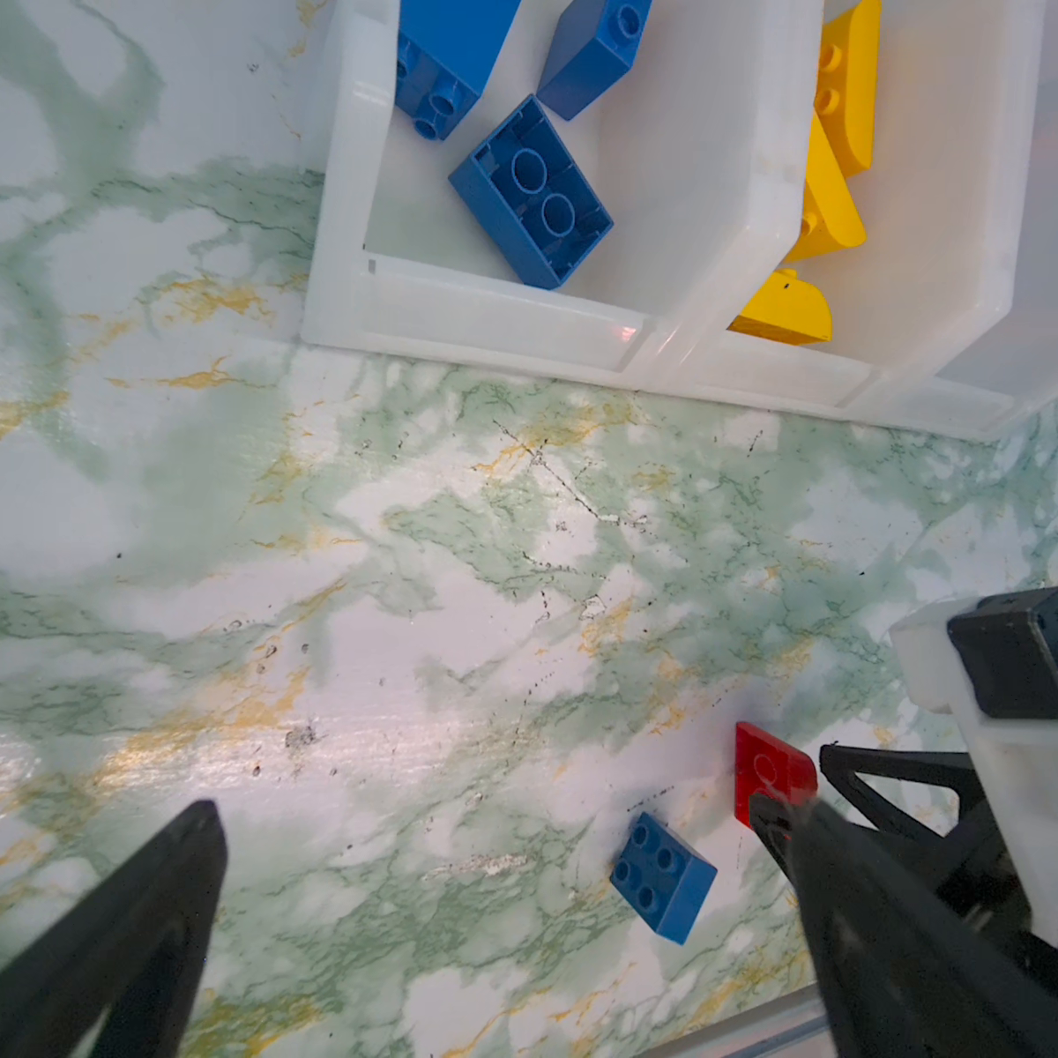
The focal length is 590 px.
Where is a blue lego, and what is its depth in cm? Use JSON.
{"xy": [529, 196], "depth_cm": 19.8}
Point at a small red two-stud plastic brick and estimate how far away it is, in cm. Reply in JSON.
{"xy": [776, 769], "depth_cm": 27.5}
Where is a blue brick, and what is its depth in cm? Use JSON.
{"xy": [576, 53], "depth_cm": 19.3}
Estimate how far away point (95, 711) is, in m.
0.17
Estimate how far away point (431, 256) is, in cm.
20.5
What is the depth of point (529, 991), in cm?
25.2
